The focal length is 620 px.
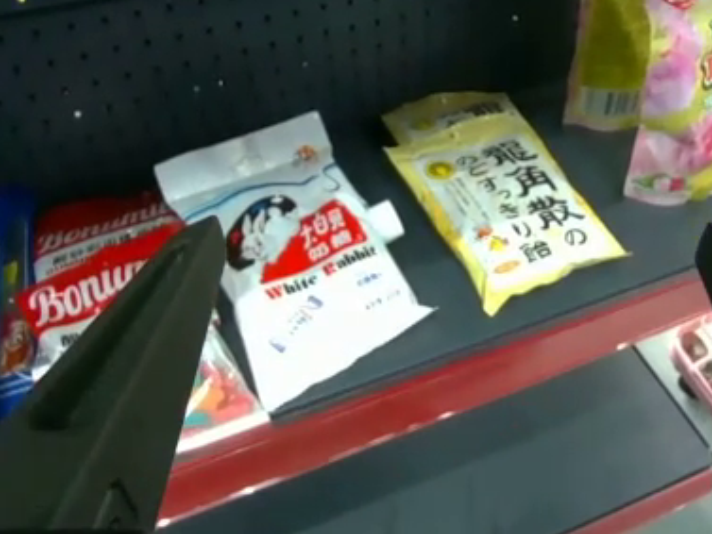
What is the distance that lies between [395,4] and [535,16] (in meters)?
0.153

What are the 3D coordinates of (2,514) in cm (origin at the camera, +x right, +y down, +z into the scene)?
(-3.8, 2.7, 7.2)

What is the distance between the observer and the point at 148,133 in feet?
1.862

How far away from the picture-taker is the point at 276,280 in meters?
0.450

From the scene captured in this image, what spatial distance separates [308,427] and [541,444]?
48.1 cm

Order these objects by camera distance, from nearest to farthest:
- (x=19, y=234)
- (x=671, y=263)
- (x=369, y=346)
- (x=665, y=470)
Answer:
(x=369, y=346)
(x=671, y=263)
(x=19, y=234)
(x=665, y=470)

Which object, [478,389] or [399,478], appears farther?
[399,478]

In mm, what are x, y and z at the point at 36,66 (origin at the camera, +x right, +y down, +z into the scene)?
(-242, -153, 500)

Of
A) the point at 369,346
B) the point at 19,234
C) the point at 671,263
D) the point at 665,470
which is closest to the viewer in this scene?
the point at 369,346

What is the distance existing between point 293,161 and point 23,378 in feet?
0.823

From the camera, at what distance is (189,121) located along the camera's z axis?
0.571 metres

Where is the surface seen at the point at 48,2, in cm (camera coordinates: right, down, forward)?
(-22.0, -19.1, 47.1)

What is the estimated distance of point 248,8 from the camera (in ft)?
1.700

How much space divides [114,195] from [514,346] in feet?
1.269

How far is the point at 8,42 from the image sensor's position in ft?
1.579

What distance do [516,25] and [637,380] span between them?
0.525 meters

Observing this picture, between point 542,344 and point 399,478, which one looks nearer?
point 542,344

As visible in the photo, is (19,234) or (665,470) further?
(665,470)

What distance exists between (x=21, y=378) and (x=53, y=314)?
0.051 meters

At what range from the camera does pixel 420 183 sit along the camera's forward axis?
0.525 m

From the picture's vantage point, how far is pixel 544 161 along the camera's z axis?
534 mm

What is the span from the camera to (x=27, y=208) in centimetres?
55.8

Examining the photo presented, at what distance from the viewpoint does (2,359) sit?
453mm
